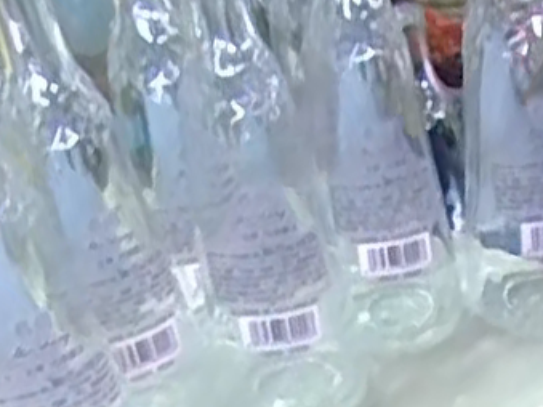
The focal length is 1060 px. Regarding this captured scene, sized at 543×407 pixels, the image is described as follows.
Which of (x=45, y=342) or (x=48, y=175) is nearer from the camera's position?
(x=45, y=342)

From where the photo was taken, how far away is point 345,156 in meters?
0.465

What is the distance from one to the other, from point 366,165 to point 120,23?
120 millimetres

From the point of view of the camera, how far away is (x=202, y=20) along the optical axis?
451mm

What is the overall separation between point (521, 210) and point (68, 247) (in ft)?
0.634

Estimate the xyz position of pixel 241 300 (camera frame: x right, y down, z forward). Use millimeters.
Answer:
(-12, 40, 436)

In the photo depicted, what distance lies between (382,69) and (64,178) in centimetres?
14.0

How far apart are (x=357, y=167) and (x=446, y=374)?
0.103 metres

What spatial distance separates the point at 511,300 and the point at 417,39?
0.876 feet

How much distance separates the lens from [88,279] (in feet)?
1.414

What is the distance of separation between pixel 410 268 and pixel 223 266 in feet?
0.308

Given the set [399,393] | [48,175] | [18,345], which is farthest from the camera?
[399,393]

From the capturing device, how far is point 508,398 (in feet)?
1.498

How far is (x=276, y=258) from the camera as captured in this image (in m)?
0.428

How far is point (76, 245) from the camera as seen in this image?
1.403ft

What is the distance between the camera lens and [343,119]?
46.1 centimetres

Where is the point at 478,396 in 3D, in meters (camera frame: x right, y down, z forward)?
(0.091, 0.085, 0.459)

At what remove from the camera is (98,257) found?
43.2 centimetres

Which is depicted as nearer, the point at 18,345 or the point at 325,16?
the point at 18,345

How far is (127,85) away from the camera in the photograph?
0.475 meters

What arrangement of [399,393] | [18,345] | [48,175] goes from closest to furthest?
[18,345]
[48,175]
[399,393]

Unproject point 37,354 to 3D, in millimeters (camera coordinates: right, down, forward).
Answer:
(-79, 52, 369)
